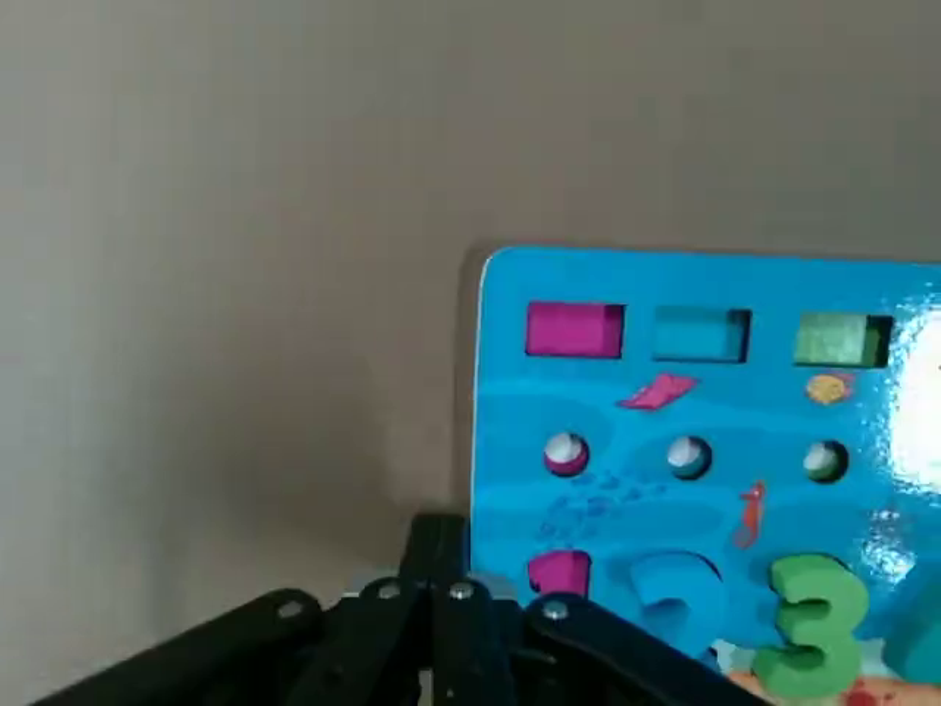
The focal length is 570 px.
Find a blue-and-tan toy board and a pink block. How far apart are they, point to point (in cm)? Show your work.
Blue-and-tan toy board: at (707, 430), depth ≈ 14.5 cm
Pink block: at (560, 330), depth ≈ 14.2 cm
Difference in the image plane ≈ 4.6 cm
Depth difference = 14.5 - 14.2 = 0.3 cm
Total distance = √(difference in the image plane² + depth difference²) = √(4.6² + 0.3²) = 4.6 cm
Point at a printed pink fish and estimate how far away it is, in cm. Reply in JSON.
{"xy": [668, 386], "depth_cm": 14.3}
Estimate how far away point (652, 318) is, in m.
0.141
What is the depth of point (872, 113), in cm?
13.8
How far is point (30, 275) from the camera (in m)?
0.141
